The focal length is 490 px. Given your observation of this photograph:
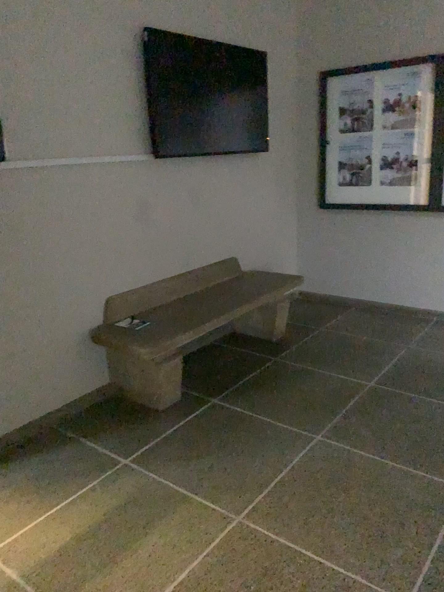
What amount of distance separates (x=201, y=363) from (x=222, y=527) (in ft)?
5.11

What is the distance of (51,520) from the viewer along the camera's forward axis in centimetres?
202

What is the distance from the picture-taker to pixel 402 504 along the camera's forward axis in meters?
2.01

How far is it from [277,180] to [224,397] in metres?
2.09

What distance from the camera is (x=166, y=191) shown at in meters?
3.26

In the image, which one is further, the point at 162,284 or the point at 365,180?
the point at 365,180

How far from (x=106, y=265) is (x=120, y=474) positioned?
3.98 feet

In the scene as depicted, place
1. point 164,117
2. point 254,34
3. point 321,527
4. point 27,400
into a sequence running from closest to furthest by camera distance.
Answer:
1. point 321,527
2. point 27,400
3. point 164,117
4. point 254,34

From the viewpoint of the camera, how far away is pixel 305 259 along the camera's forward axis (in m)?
4.68

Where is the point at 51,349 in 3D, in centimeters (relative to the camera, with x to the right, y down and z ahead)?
(-94, 33, 270)

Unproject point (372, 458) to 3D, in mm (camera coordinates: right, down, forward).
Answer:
(713, 794, 2316)

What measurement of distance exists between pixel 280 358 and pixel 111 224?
58.1 inches

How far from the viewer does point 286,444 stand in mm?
2465

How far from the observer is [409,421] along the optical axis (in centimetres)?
260

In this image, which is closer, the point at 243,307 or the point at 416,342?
the point at 243,307

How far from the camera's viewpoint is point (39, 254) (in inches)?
101

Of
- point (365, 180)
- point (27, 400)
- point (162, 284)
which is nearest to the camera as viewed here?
point (27, 400)

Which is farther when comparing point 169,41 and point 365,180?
point 365,180

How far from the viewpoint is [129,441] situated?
254 cm

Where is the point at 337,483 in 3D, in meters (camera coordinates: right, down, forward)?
(0.51, 0.85, 2.16)

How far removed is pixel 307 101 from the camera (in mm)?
4301

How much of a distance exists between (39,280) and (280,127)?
2543 mm

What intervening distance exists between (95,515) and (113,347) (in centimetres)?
99
